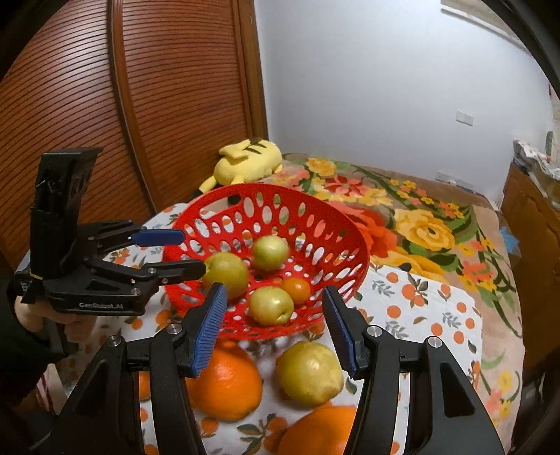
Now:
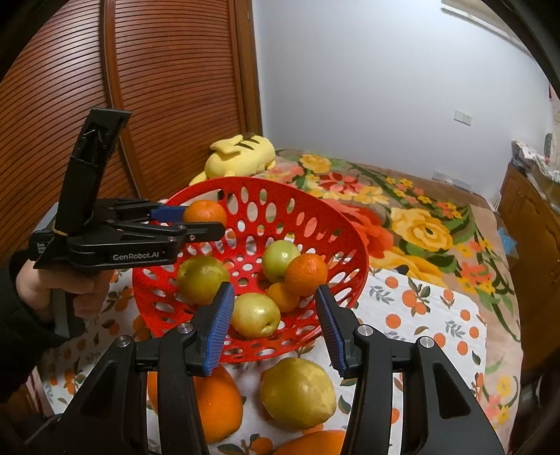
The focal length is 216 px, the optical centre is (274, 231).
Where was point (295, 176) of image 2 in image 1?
[301, 180]
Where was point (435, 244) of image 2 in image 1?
[438, 244]
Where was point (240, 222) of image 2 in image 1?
[256, 224]
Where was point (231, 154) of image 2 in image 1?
[240, 158]
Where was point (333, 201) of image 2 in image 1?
[339, 203]
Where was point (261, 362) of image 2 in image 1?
[276, 346]
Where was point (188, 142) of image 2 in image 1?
[197, 148]
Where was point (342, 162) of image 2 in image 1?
[347, 165]
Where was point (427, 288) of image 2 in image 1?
[425, 282]
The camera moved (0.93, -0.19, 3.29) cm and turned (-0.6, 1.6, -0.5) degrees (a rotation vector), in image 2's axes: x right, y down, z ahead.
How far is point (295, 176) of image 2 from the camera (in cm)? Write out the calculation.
In image 1: (301, 180)
Lens distortion: small
Without the rotation = (301, 180) rotated by (0.6, -1.6, 0.5) degrees = (295, 178)
Shift in y = 178 − 176 = 2 px, too small to triangulate
Estimated depth ≈ 110.2 cm
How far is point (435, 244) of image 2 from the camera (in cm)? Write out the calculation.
In image 1: (438, 244)
Lens distortion: too large to triangulate
Estimated depth ≈ 66.3 cm
